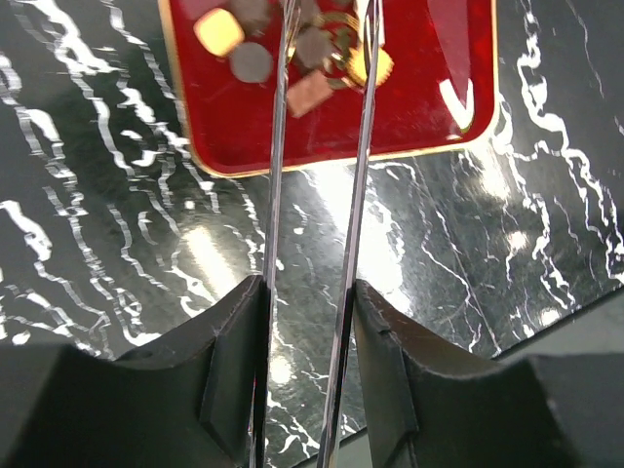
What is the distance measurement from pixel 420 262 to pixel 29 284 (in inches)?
12.78

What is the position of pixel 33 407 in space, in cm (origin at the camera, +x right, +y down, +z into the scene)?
(-2.4, 1.4, 3.2)

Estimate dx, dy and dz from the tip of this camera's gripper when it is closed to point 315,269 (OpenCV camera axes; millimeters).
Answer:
(4, 8, 176)

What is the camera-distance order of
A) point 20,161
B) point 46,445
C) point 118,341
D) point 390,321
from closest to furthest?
point 46,445, point 390,321, point 20,161, point 118,341

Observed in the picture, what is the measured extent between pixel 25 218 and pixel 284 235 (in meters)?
0.202

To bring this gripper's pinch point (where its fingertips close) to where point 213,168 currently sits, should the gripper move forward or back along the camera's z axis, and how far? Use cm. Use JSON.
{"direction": "forward", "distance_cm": 13.6}

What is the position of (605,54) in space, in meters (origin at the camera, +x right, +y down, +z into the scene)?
(0.246, -0.154, 0.317)

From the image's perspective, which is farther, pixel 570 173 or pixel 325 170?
pixel 570 173

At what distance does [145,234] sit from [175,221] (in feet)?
0.084

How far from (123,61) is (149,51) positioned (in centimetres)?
2.1

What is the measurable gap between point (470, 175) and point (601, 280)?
0.170m

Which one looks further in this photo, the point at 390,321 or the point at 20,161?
the point at 20,161

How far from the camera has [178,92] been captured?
269 mm

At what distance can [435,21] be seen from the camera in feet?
0.969

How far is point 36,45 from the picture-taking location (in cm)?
27.3

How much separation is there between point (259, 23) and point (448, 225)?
0.220m

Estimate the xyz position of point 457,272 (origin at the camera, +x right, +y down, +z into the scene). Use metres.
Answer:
(0.129, 0.031, 0.339)

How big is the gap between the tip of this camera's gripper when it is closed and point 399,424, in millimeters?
79

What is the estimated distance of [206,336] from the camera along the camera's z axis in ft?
0.280

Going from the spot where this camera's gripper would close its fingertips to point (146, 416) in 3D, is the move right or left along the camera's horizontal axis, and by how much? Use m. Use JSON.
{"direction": "left", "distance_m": 0.021}

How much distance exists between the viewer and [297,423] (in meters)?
0.350

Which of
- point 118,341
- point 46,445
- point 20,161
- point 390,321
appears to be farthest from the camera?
point 118,341

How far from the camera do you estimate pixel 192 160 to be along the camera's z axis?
299mm

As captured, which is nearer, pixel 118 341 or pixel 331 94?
pixel 331 94

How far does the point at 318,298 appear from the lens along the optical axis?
330mm

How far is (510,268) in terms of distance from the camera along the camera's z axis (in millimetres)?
344

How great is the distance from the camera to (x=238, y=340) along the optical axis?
0.101m
